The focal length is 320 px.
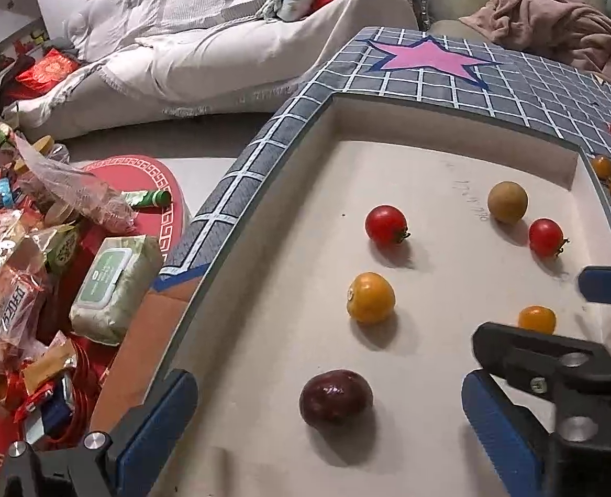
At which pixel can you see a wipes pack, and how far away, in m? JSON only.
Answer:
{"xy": [113, 275], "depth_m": 0.372}

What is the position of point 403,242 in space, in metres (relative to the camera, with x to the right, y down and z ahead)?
(0.054, -0.004, 0.173)

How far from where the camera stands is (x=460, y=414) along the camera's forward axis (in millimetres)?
112

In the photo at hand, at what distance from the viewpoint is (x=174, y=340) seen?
0.119 meters

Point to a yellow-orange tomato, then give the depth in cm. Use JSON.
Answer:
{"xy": [371, 296], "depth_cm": 13.4}

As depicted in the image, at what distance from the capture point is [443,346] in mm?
132

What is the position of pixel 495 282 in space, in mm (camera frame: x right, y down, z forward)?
(100, 16, 149)

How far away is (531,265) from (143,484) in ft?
0.671

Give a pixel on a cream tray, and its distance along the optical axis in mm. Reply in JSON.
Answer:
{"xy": [452, 155], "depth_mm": 221}

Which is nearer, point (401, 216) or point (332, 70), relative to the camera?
point (401, 216)

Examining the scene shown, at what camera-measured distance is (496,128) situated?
20.5cm

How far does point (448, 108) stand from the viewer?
214 mm

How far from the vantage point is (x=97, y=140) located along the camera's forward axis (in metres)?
1.675

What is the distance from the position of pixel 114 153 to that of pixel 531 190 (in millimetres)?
1845

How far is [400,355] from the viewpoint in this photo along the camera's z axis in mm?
133

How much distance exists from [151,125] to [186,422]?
1.823 meters

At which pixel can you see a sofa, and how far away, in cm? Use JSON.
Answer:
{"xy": [222, 25], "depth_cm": 111.0}

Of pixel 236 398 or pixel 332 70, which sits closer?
pixel 236 398

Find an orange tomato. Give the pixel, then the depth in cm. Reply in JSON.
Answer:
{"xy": [536, 318], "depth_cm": 11.7}

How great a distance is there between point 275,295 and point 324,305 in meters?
0.026

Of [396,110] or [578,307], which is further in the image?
[396,110]

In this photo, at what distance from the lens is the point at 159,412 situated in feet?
0.261

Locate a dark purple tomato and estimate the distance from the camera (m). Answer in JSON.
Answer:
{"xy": [337, 398], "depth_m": 0.105}
